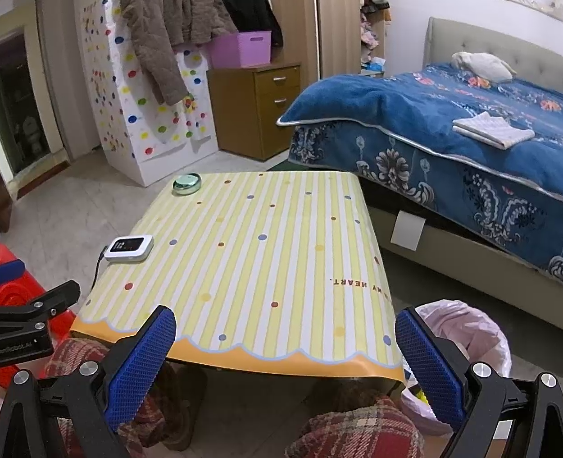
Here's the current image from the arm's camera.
Find out if point x=440, y=405 is farther than 5 inches from the camera

no

Looking at this photo, is point x=333, y=320 farther from the camera than point x=450, y=266?

no

Say the depth of point x=182, y=408. Answer in a sentence.

In camera coordinates, point x=182, y=408 has a depth of 20.4 inches.

